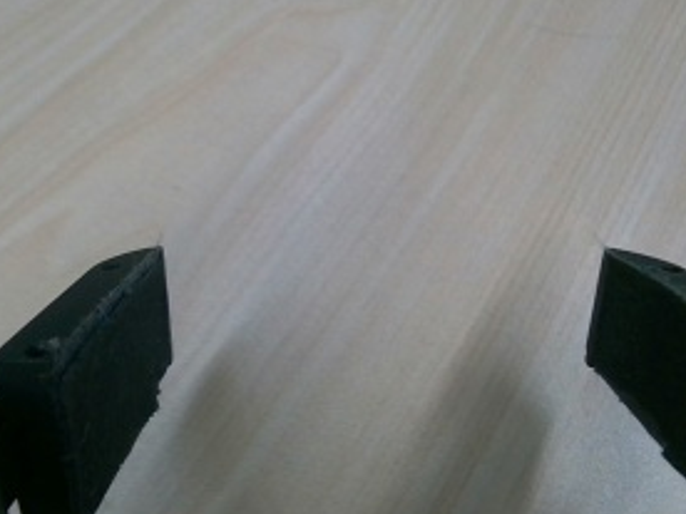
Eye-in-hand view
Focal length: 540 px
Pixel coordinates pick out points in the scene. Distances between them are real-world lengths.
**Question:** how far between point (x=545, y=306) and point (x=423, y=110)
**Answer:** Roughly 2.4 inches.

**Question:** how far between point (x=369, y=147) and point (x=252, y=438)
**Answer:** Roughly 3.1 inches.

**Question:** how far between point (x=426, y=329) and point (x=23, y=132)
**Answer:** Roughly 4.6 inches.

